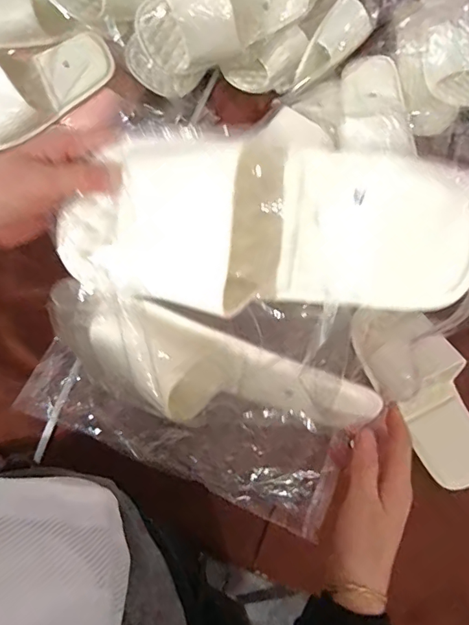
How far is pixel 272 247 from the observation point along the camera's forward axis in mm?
304

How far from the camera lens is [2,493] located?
0.249 metres

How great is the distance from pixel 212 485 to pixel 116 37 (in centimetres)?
59.7

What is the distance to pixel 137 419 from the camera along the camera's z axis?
0.559 m

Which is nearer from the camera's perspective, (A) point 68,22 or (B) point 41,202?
(B) point 41,202

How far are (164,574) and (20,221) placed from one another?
1.026 ft

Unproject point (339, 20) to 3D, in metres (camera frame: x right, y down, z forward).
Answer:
(0.141, -0.397, 0.621)

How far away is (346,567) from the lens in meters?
0.347

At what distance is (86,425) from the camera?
1.740 feet

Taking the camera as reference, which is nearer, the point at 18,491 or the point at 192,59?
the point at 18,491

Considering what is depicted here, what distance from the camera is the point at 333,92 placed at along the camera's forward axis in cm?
70.3

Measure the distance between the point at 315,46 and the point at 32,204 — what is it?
1.639 ft

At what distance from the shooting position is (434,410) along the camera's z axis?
0.607 metres

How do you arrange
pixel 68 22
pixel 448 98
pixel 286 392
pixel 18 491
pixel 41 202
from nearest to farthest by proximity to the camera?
pixel 18 491, pixel 41 202, pixel 286 392, pixel 68 22, pixel 448 98

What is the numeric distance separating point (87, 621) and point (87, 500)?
8.4 cm

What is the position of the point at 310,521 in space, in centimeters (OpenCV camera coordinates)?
(8.7, 24.3, 55.1)

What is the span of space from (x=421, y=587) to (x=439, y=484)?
11.9cm

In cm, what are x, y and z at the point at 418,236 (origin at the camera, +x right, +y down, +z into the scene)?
(11.0, -4.6, 28.5)

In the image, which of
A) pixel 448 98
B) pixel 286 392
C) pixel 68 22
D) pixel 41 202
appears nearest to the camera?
pixel 41 202

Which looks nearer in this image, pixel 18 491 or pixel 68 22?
pixel 18 491

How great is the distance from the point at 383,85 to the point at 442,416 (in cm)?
47.0

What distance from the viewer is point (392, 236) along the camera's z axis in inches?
11.31

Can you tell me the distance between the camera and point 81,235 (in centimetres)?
31.8
